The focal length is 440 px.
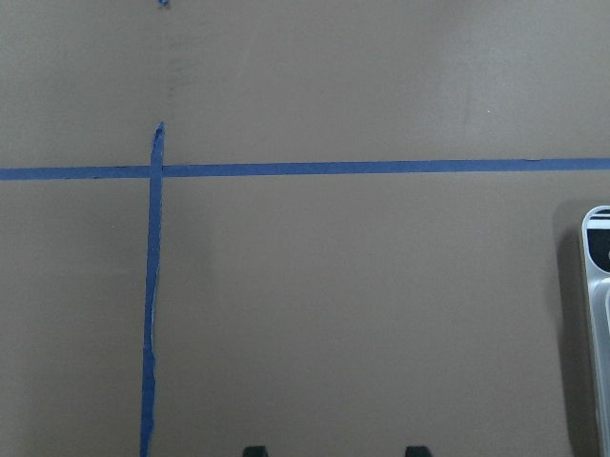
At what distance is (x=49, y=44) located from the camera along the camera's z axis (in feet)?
1.234

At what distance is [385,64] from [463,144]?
0.310ft

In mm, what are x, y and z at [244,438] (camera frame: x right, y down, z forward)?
(-45, 152, 325)

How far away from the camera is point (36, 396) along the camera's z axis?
1.078 feet

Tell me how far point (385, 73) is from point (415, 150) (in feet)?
0.236

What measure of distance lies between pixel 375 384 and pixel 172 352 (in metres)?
0.154

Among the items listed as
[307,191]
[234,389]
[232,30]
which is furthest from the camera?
[232,30]

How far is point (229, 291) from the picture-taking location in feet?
1.125

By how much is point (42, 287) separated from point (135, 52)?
0.207 m

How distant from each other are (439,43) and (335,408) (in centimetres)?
31.2

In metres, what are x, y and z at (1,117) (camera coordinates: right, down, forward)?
(-0.251, -0.094, 0.365)

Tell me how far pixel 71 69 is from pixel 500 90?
1.187ft

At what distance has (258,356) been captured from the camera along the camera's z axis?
1.099 ft

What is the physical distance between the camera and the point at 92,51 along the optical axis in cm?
37.5

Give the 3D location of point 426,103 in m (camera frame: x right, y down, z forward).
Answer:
(0.101, -0.107, 0.371)

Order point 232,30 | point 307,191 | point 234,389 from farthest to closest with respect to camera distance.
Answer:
1. point 232,30
2. point 307,191
3. point 234,389

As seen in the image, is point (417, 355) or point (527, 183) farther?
point (527, 183)

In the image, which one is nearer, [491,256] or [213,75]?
[491,256]

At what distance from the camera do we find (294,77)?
37.4 cm

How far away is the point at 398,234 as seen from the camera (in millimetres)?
351

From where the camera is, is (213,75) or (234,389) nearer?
(234,389)

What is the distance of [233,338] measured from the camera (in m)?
0.337

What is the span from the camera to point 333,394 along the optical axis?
33.0cm
